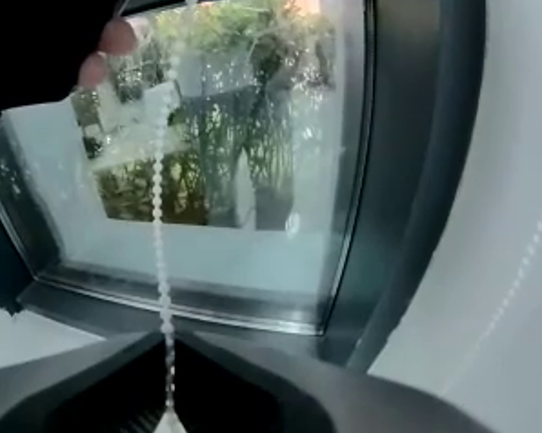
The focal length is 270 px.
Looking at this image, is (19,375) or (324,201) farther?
(324,201)

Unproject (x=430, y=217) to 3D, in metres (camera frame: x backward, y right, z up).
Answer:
(-0.223, 0.127, -0.002)

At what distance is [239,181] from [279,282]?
0.769ft

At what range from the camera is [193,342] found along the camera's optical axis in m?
0.092

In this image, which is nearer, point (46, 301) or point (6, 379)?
point (6, 379)

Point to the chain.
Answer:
(160, 266)

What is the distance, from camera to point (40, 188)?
1.597ft

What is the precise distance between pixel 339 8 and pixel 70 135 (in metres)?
0.485

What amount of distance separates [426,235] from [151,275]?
22.11 inches

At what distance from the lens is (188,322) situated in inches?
21.10

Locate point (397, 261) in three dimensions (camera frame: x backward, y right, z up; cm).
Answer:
(-25.5, 11.4, -4.0)

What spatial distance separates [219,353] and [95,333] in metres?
0.587

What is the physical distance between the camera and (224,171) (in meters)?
0.436

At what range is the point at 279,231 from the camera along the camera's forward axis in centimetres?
49.3

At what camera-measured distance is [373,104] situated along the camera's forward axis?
29.7 cm

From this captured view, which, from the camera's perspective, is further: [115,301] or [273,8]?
[115,301]

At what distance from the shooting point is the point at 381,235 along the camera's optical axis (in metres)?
0.297

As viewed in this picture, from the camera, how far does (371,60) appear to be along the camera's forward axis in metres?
0.276
